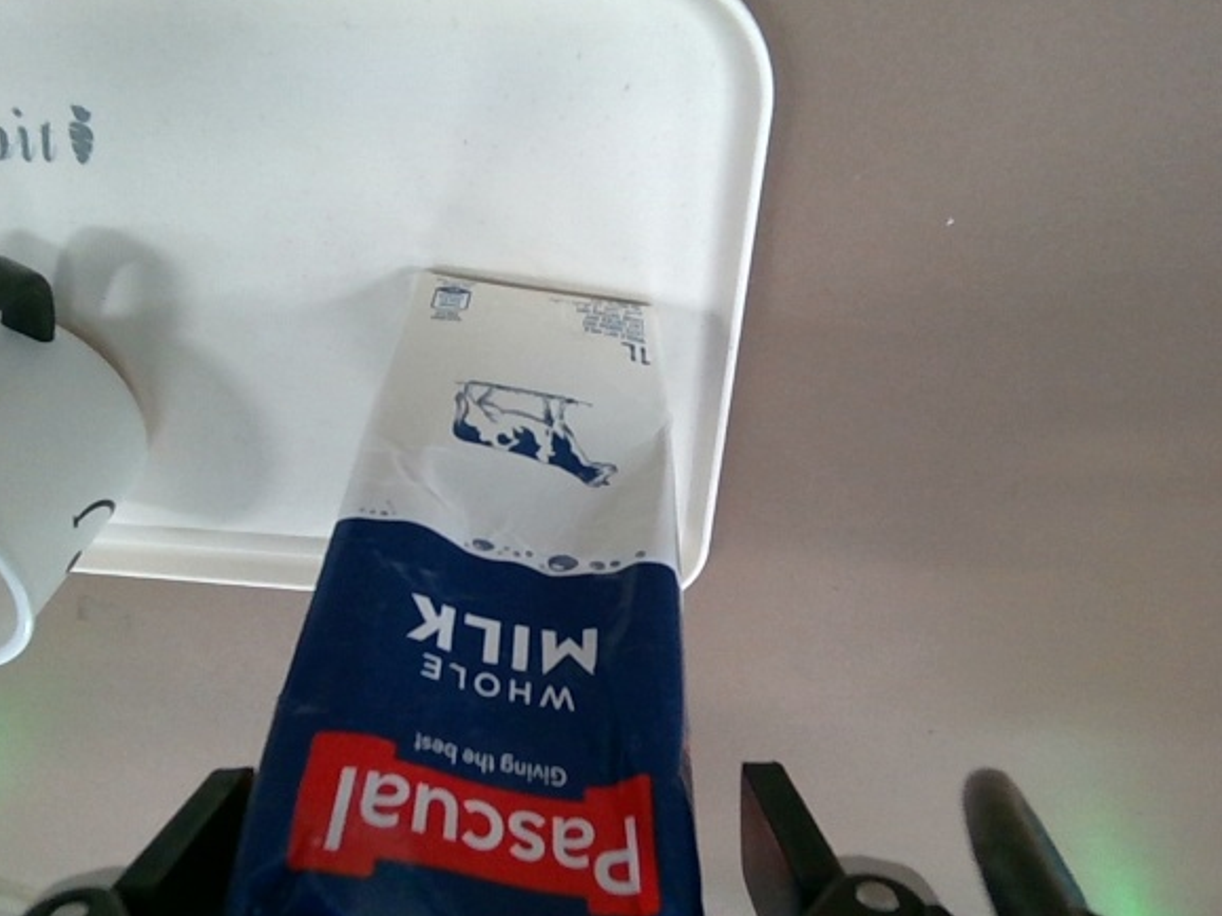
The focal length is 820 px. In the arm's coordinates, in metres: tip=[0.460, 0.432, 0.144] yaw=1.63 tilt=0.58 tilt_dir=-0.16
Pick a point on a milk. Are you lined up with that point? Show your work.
Milk: pixel (507, 668)
Where the gripper would land: (576, 389)
Gap right in the picture: about 0.002 m
Gap up in the picture: about 0.030 m, after correcting for the viewing angle (in raw pixels, the point is below the landing spot)
Picture right, in the arm's axes = (cos(yaw), sin(yaw)) = (cos(1.63), sin(1.63)) = (-0.059, 0.998)
Picture up, in the arm's axes = (-sin(yaw), cos(yaw)) = (-0.998, -0.059)
Move = gap right * picture right + gap up * picture up = 0.002 * (-0.059, 0.998) + 0.030 * (-0.998, -0.059) = (-0.030, 0.000) m
Target = tip + move = (0.460, 0.432) + (-0.030, 0.000) = (0.430, 0.432) m
Distance to move = sqrt((-0.030)^2 + 0.000^2) = 0.030 m
Lined up (within 0.02 m)? 0.030 >= 0.02, so no
